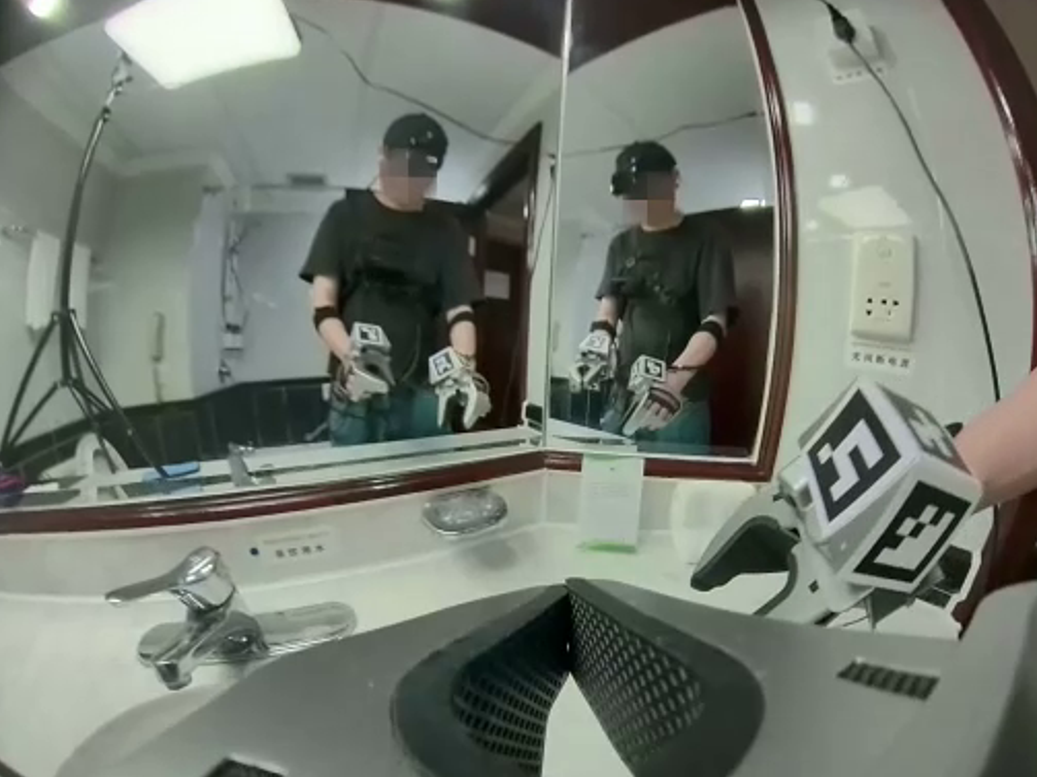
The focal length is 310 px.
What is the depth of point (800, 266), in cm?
38.7
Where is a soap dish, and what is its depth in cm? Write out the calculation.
Pixel: (464, 512)
Opposite edges: (423, 521), (506, 504)
Span in the image = √((506 - 423)² + (521 - 504)²) = 85 px
Actual span ≈ 10.9 cm
Depth = focal length × actual span / span in the image = 310 × 10.9 / 85 = 39.8 cm
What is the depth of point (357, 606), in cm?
29.6
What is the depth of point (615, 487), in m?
0.453
